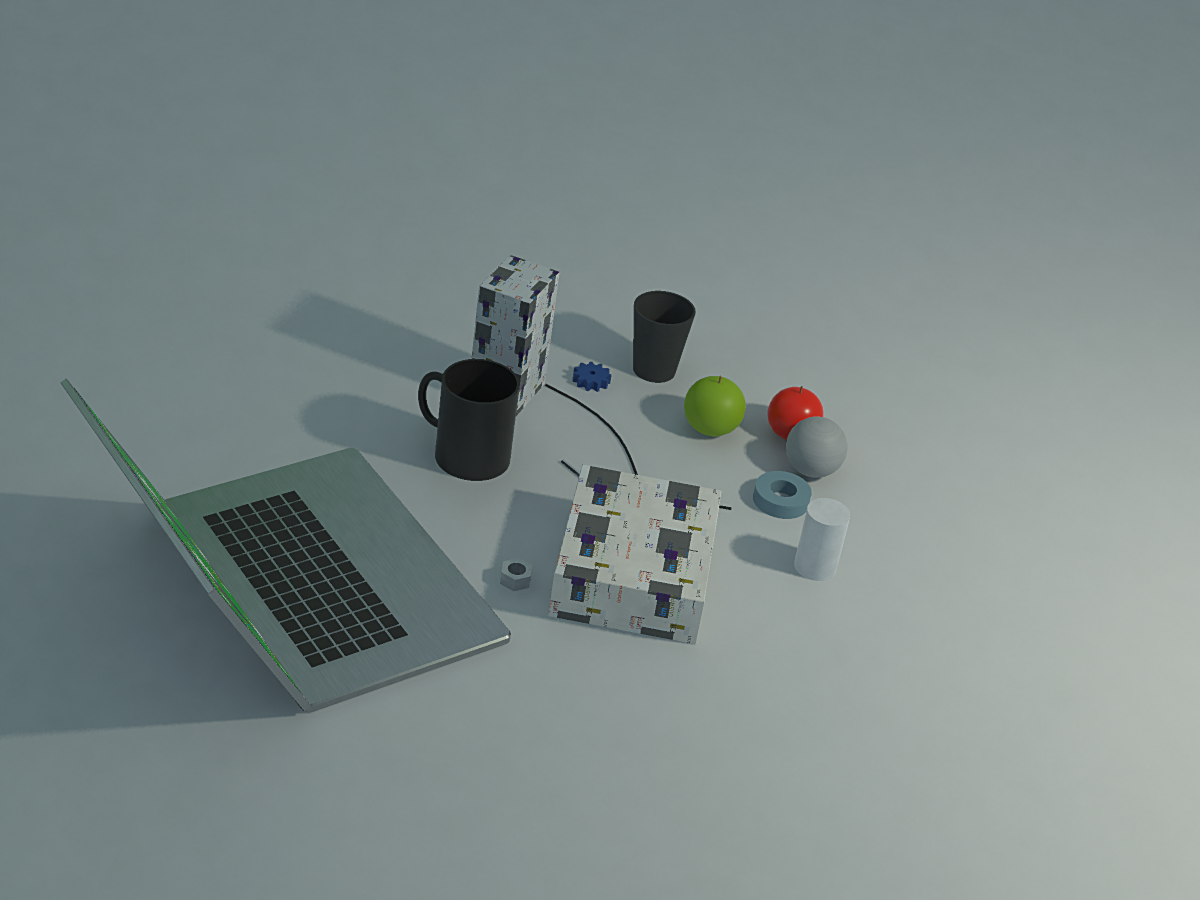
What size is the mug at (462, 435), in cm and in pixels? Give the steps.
True size ≈ 13.9 cm
Edges: (458, 477), (472, 359)
Size in pixels = √((472 - 458)² + (477 - 359)²) = 119 px
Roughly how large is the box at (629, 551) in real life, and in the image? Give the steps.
True size ≈ 16.0 cm
Edges: (563, 539), (709, 567)
Size in pixels = √((709 - 563)² + (567 - 539)²) = 149 px
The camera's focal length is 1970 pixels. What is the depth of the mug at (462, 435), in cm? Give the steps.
Distance from the camera = focal length × true size / size in pixels = 1970 × 13.9 / 119 = 230.1 cm
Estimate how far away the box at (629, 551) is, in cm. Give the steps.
Distance from the camera = focal length × true size / size in pixels = 1970 × 16.0 / 149 = 211.5 cm
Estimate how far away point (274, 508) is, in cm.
218.9
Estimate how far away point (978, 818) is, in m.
1.96
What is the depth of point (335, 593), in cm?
209.0
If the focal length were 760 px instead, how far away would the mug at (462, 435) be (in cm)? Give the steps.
Distance from the camera = focal length × true size / size in pixels = 760 × 13.9 / 119 = 88.8 cm
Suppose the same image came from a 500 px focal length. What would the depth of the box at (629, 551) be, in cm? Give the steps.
Distance from the camera = focal length × true size / size in pixels = 500 × 16.0 / 149 = 53.7 cm
